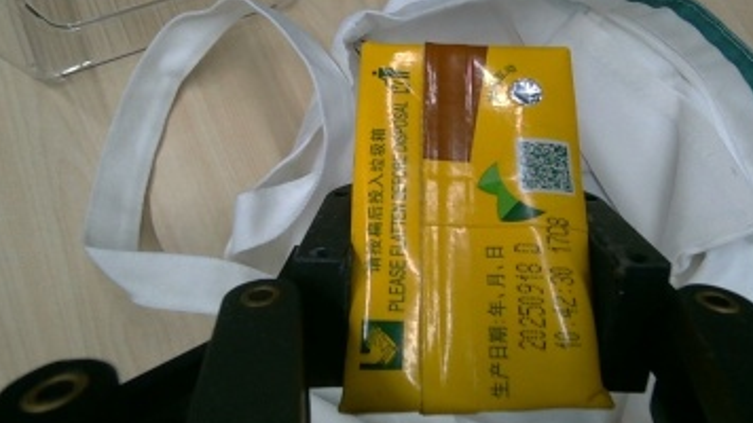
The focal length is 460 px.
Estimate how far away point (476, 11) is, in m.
0.247
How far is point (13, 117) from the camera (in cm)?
24.6
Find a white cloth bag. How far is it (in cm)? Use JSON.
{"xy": [703, 166], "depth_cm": 21.3}
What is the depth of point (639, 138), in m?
0.237
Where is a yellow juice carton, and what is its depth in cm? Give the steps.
Location: (472, 326)
Edge pixels: (475, 47), (475, 411)
Span in pixels = 411 - 47 = 364 px
Actual span ~ 6.2 cm
Depth = focal length * actual span / span in pixels = 460 * 6.2 / 364 = 7.8 cm
